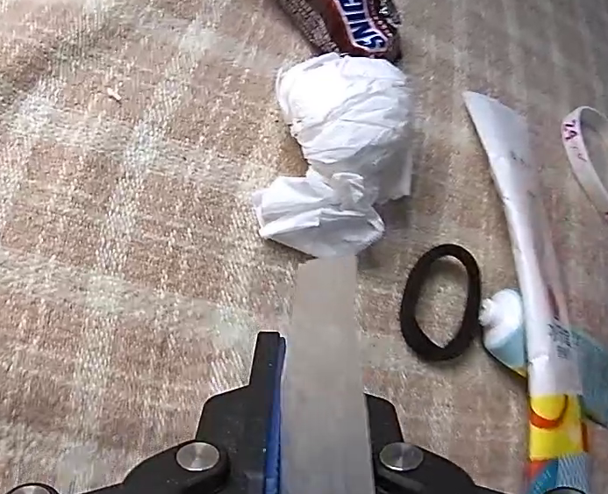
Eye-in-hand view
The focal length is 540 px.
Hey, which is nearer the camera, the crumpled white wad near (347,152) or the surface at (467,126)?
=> the crumpled white wad near (347,152)
